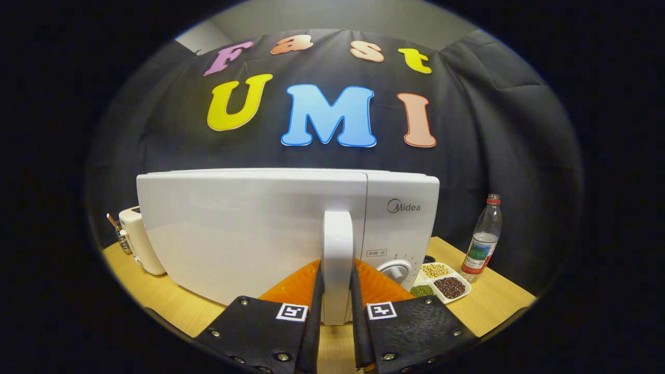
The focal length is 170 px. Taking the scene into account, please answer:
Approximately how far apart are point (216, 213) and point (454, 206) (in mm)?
803

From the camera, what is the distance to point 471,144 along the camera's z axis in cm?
57.2

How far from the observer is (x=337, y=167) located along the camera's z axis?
59.5cm

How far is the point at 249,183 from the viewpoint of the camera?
120 mm

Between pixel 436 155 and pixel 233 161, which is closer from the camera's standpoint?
pixel 233 161

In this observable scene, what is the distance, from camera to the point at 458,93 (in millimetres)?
561

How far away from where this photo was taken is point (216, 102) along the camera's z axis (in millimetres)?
508

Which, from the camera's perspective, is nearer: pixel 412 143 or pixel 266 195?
pixel 266 195

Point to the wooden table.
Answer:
(499, 306)

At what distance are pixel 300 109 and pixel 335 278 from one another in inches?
25.22

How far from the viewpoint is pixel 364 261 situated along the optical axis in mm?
139

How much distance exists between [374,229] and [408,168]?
56.3 cm

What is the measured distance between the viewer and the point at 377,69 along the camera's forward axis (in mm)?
569

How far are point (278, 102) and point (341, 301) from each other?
709 mm

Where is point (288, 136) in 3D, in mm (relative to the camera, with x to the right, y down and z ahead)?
(-180, -238, 565)

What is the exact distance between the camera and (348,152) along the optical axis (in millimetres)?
593

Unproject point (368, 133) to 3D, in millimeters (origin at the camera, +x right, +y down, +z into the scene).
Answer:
(112, -258, 591)

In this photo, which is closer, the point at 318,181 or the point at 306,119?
the point at 318,181
